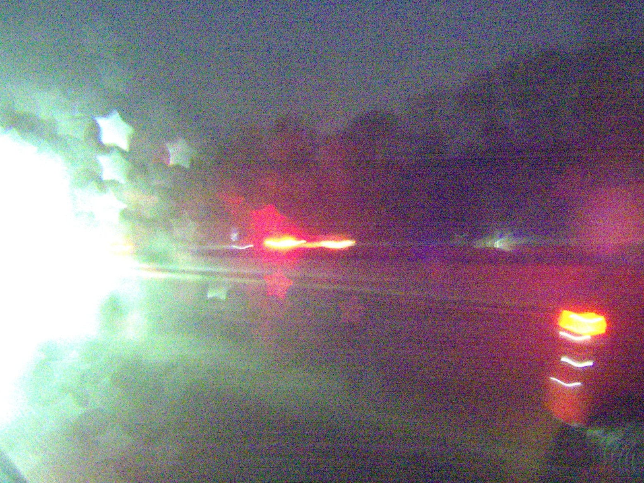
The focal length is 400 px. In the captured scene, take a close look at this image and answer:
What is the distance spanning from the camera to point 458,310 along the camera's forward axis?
10.2 meters

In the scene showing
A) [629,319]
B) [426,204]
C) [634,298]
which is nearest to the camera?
[629,319]

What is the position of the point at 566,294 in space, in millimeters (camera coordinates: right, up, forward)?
(1847, -390, 3162)

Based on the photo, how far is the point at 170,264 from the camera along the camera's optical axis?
19.3m

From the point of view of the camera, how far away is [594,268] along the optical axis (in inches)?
100

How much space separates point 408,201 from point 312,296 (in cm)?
3650

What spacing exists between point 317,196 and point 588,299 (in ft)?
184

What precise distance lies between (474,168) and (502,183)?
4.16 meters

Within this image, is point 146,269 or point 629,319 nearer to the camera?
point 629,319

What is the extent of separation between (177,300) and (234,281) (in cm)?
499

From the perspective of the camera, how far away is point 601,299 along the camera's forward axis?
3.15m

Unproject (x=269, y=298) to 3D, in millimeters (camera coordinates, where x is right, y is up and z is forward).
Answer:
(-1448, -1513, 10874)

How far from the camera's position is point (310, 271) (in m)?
13.7

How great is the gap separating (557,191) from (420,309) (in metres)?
31.7

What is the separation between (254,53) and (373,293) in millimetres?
11044

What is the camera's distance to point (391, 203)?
159ft

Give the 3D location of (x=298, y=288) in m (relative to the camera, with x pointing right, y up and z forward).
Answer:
(-0.82, -1.56, 13.61)

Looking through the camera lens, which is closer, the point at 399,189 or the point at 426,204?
the point at 426,204

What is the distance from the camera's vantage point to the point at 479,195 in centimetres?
3802

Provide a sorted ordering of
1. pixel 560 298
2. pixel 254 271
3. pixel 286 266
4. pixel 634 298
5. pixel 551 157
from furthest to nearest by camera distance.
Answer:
pixel 551 157 > pixel 254 271 > pixel 286 266 > pixel 560 298 > pixel 634 298

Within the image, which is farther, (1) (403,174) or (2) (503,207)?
(1) (403,174)

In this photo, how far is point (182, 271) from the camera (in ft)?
60.7

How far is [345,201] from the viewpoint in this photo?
53.9 m
